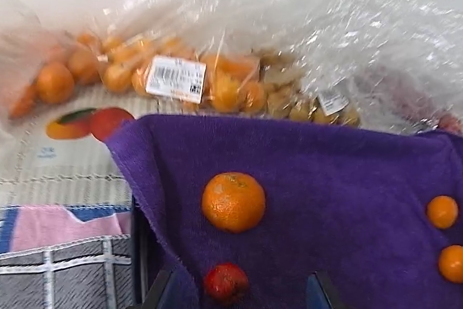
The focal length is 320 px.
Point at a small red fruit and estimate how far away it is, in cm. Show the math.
Pixel: (227, 282)
Opposite edges: (211, 269), (240, 298)
Apparent span = sqrt((240 - 211)^2 + (298 - 269)^2) = 41 px
Physical span ≈ 2.4 cm
Distance from the camera = focal length * physical span / apparent span = 320 * 2.4 / 41 = 18.7 cm
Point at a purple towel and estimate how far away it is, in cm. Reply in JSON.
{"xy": [347, 196], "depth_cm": 26.6}
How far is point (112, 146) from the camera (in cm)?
20.7
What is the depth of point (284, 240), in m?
0.22
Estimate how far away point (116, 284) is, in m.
0.18
